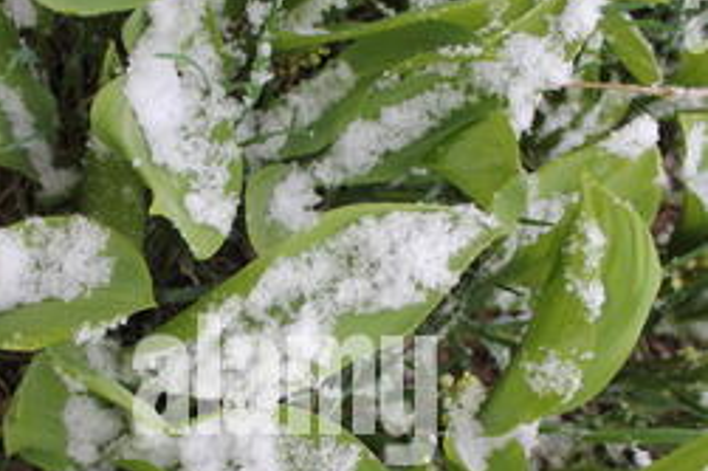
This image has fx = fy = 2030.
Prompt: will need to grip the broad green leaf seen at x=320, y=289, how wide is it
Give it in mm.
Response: About 45 mm.

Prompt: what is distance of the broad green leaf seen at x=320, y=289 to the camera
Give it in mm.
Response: About 670 mm.

